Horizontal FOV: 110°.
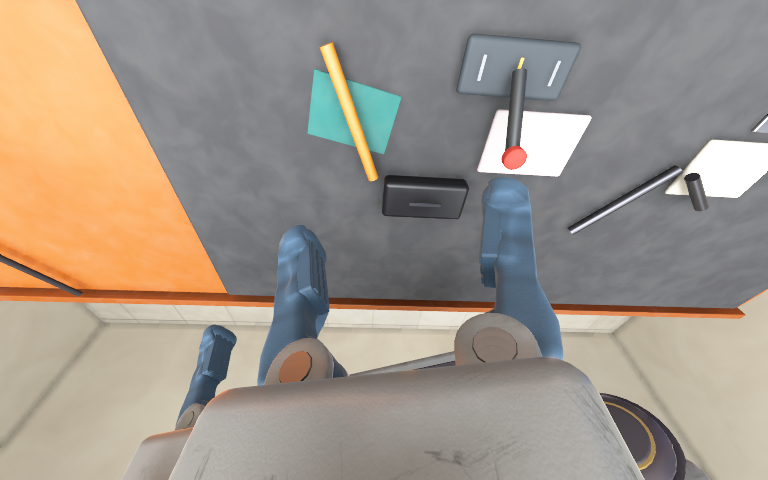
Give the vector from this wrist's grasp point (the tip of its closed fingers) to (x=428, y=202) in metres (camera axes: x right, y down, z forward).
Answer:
(0.063, -0.050, 0.297)

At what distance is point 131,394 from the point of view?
1.702m

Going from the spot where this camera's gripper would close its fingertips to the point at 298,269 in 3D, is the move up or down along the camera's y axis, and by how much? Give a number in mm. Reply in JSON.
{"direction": "down", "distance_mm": 19}

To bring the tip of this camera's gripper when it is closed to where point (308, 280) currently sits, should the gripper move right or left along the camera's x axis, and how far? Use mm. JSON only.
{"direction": "left", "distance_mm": 33}

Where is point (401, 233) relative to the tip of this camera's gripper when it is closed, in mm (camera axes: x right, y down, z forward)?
(27, -4, 378)

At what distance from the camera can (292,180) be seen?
423 millimetres

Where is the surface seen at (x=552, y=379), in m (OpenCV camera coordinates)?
(0.025, 0.021, 0.040)

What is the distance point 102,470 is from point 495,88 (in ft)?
7.904

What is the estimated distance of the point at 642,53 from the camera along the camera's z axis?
0.319 metres

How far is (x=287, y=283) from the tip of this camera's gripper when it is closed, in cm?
5.3

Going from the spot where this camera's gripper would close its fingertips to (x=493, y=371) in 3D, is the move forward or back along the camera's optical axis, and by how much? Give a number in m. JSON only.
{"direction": "back", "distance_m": 0.079}

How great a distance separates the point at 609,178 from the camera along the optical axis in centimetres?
43.1

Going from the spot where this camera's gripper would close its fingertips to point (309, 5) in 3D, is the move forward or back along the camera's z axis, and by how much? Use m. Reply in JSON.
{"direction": "forward", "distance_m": 0.162}

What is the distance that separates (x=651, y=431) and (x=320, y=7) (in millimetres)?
508

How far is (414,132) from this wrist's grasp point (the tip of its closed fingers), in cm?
29.2

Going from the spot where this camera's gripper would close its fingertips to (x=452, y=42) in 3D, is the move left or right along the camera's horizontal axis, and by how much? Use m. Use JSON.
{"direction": "right", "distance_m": 0.072}

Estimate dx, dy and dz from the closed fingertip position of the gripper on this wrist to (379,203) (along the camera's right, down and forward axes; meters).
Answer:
(-0.013, -0.053, 0.333)

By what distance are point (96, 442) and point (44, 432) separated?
31.4 cm

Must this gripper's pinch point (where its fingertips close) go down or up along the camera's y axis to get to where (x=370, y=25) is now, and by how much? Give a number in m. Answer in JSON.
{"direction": "up", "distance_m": 0.226}

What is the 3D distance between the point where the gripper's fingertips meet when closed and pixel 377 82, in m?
0.282
